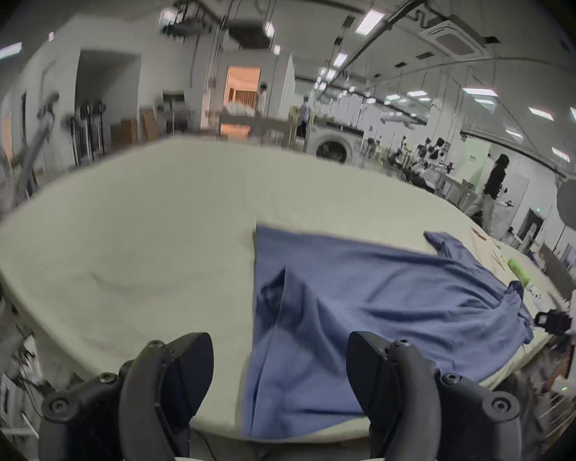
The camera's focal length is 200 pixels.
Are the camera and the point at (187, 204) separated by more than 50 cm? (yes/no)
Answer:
no
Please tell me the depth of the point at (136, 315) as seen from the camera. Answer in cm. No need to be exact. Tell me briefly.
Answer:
Its depth is about 15 cm.
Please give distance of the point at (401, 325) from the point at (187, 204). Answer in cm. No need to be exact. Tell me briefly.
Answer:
Around 42 cm.
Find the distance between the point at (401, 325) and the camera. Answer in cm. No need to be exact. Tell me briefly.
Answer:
21 cm from the camera.
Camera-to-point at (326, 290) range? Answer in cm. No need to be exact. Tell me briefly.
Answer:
Close to 25 cm.
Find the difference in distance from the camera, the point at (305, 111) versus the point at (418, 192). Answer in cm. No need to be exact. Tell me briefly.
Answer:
Around 510 cm deeper.
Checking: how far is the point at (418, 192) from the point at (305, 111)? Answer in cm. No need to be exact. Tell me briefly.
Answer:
About 642 cm, straight-line.
